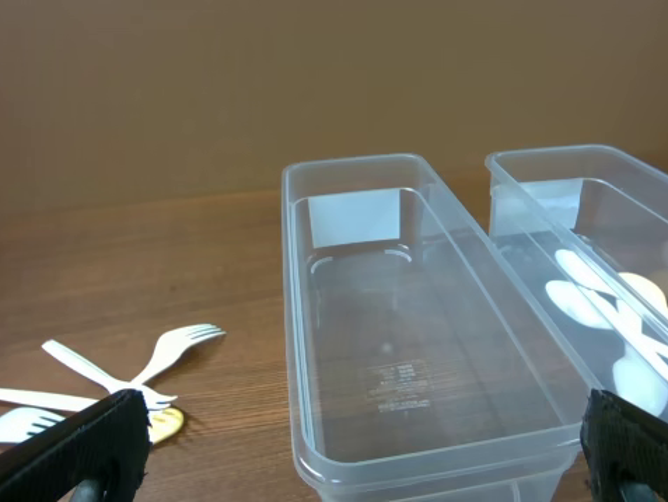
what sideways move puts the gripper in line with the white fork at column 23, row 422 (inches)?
left: 8.7
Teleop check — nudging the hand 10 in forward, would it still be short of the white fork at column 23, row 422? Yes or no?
No
